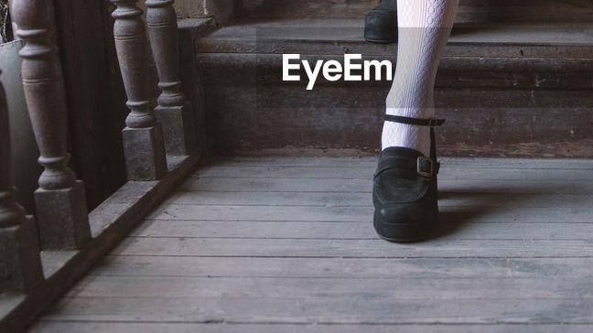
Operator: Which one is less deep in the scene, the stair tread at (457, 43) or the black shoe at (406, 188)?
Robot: black shoe
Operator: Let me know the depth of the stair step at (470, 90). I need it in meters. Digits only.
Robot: 1.69
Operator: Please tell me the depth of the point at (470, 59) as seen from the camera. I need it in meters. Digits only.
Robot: 1.67
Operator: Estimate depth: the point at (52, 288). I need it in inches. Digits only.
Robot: 52
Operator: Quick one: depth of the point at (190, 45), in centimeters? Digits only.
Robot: 172
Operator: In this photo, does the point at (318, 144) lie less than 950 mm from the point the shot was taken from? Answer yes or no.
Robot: no
